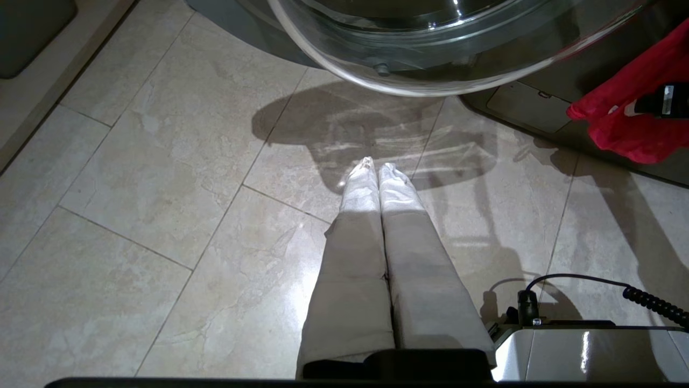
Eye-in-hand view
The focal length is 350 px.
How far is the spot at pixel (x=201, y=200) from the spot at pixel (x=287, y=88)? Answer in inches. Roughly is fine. 13 in
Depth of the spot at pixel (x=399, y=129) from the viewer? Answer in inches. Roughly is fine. 32 in
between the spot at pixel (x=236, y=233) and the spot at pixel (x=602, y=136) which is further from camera the spot at pixel (x=236, y=233)
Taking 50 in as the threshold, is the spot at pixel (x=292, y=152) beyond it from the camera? no
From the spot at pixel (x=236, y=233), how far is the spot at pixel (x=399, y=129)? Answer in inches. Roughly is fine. 17 in
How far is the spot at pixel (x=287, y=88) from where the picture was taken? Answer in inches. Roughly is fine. 33 in
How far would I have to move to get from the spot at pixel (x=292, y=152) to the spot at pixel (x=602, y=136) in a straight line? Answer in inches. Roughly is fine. 24 in
